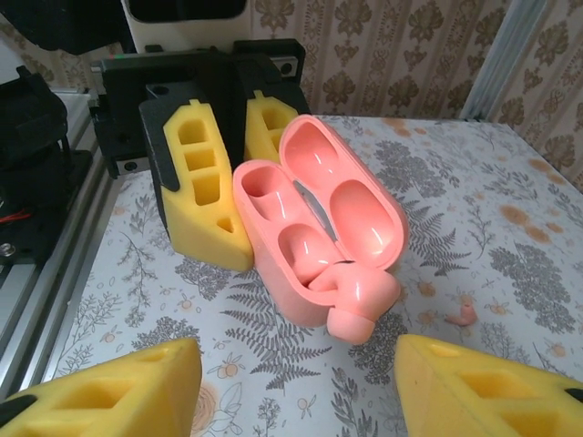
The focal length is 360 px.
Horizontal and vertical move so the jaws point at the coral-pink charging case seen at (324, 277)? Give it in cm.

Right by 0.8 cm / up by 1.1 cm.

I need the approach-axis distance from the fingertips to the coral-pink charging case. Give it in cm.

1.9 cm.

